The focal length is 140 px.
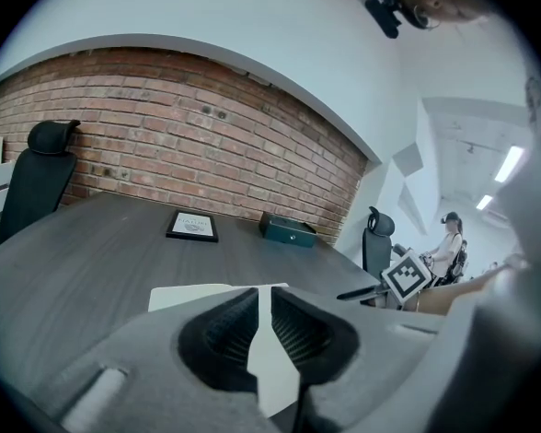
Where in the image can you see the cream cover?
(180,294)

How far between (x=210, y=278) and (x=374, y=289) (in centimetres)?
32.5

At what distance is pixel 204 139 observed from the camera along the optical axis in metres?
0.521

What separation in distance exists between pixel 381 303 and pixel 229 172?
678 mm

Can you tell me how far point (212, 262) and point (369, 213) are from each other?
3.534ft

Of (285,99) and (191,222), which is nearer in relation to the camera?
(191,222)

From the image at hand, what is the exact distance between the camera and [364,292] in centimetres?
22.5

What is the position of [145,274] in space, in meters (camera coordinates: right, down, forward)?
(-0.232, 0.106, 0.193)

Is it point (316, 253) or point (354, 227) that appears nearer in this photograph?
point (316, 253)

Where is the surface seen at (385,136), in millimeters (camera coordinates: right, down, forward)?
(837, -583, 766)

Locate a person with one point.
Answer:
(449,237)

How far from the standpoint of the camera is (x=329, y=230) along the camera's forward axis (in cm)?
103.3

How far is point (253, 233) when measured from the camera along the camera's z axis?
1.885 feet

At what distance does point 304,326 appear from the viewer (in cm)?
6.7

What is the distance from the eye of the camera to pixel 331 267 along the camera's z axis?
49.9cm

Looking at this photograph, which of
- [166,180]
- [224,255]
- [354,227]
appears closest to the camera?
[224,255]

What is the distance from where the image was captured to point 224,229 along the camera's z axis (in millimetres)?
509

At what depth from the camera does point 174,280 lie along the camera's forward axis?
0.701 ft

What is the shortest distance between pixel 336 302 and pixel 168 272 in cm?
29.1
